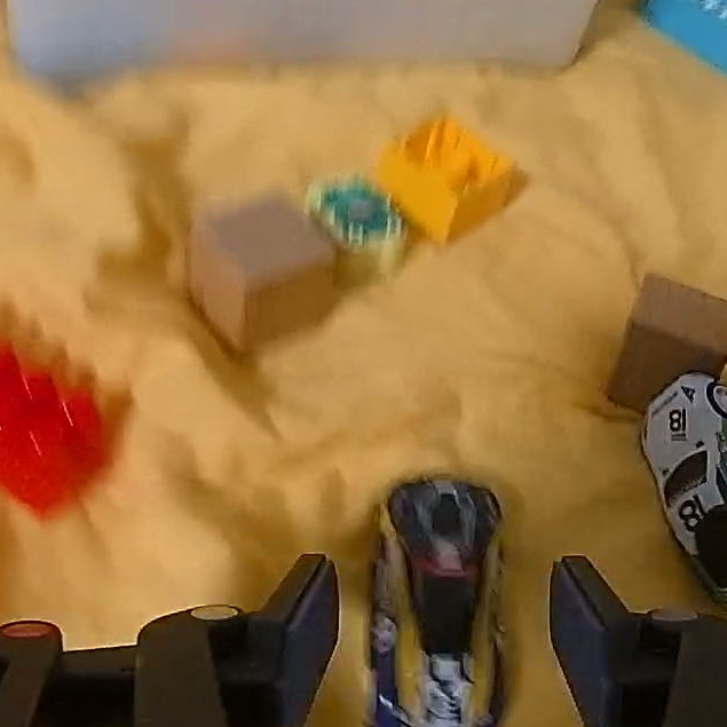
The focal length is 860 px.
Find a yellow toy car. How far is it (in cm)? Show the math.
Pixel: (441, 624)
Opposite edges: (369, 618), (500, 620)
Apparent span = sqrt((500 - 369)^2 + (620 - 618)^2) = 131 px
Actual span: about 2.8 cm
Depth = focal length * actual span / apparent span = 860 * 2.8 / 131 = 18.4 cm
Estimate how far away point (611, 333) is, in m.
0.255
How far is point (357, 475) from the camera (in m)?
0.207
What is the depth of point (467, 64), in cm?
34.2
